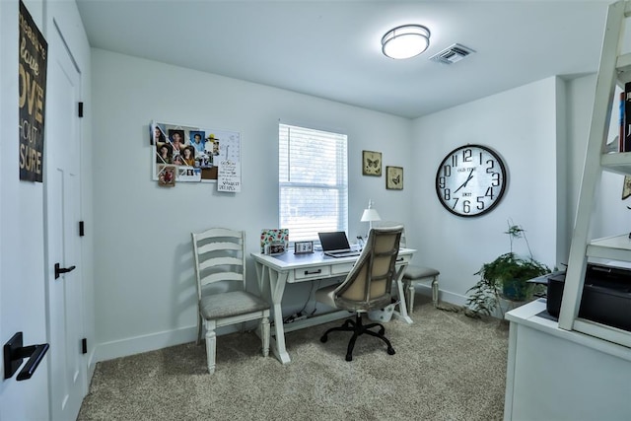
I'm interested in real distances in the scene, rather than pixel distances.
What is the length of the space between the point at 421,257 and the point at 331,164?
1834mm

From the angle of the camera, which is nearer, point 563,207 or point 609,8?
point 609,8

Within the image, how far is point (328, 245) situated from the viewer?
2.80 m

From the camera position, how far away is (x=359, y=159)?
3434 mm

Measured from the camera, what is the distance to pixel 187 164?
7.95ft

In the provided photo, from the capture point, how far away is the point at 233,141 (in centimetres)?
262

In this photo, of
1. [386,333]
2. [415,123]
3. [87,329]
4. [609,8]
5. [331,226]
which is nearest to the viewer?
[609,8]

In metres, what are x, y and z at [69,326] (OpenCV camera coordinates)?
(-1.28, 0.60, 1.46)

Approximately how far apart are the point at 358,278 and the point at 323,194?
1279mm

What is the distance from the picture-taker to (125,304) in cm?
223

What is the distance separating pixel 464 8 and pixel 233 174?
2104 millimetres

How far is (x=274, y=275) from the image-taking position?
2332mm

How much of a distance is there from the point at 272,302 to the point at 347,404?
0.97 meters

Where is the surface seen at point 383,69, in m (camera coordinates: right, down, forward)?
(0.60, -1.25, 2.47)

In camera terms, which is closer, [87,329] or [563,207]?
[87,329]

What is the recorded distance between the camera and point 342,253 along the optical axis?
105 inches

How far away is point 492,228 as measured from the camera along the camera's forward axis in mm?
3092

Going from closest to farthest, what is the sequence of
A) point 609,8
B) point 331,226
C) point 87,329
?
point 609,8, point 87,329, point 331,226

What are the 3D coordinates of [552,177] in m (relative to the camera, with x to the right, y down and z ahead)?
(2.23, -0.31, 2.64)

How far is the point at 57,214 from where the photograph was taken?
1.29 metres

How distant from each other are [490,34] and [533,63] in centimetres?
76

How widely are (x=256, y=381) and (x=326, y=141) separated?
241cm

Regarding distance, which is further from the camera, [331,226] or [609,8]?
[331,226]
